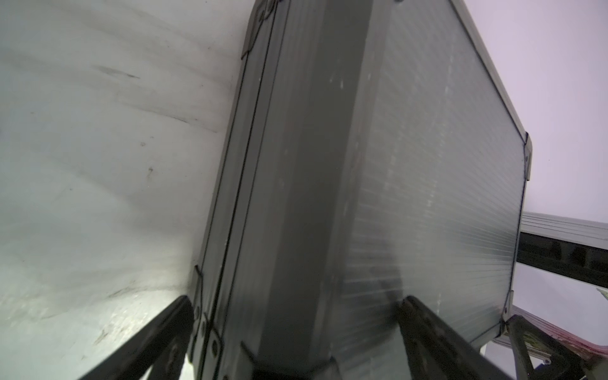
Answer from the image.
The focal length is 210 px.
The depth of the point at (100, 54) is 4.2 inches.
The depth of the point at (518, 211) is 9.7 inches.
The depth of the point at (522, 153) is 9.1 inches.
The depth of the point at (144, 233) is 4.7 inches.
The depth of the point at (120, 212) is 4.5 inches.
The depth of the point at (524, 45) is 14.9 inches.
